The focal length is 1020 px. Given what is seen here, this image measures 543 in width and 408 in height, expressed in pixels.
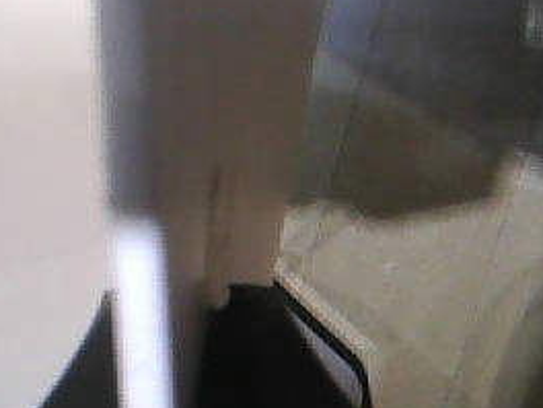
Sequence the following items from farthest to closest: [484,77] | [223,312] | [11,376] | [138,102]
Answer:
1. [484,77]
2. [11,376]
3. [223,312]
4. [138,102]

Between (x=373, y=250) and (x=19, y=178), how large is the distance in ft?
1.577

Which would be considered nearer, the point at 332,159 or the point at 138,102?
the point at 138,102

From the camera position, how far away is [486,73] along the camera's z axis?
72.9 centimetres

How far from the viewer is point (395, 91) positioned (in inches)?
29.69

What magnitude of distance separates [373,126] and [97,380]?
0.687m

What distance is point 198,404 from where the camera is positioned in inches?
3.91

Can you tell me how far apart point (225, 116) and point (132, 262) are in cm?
4.7

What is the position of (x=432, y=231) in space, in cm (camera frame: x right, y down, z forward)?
(12.0, 2.0, 78.3)

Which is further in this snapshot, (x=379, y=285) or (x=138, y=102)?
(x=379, y=285)

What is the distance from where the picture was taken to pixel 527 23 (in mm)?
715

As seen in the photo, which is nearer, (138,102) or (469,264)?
(138,102)

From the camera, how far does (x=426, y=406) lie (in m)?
0.833

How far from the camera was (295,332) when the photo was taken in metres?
0.105

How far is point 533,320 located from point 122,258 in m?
0.727

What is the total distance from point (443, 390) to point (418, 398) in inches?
0.79

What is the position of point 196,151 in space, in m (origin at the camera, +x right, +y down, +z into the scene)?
(-0.008, -0.006, 0.108)

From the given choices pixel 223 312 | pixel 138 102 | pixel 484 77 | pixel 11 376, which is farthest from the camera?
pixel 484 77

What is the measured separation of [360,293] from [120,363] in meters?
0.729

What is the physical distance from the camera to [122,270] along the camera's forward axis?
8.6 centimetres

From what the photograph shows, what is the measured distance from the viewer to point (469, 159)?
0.758 meters

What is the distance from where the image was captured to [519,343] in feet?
2.599

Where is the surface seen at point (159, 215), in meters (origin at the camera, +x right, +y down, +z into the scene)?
(-0.010, 0.001, 0.087)
